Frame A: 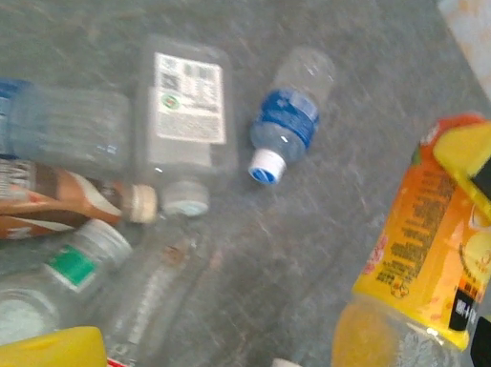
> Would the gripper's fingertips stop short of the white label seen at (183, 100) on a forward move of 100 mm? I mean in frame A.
Yes
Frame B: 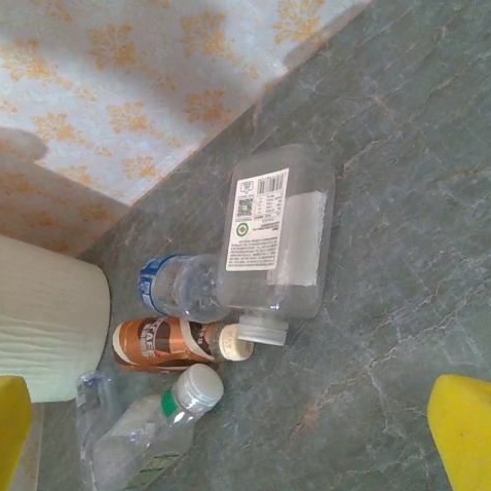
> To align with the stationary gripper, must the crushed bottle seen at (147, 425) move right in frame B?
Yes
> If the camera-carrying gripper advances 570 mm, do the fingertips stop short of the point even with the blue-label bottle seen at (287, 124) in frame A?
No
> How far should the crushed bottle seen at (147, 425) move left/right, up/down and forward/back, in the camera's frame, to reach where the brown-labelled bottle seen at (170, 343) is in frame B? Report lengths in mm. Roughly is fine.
20 right, then 72 up, then 17 forward
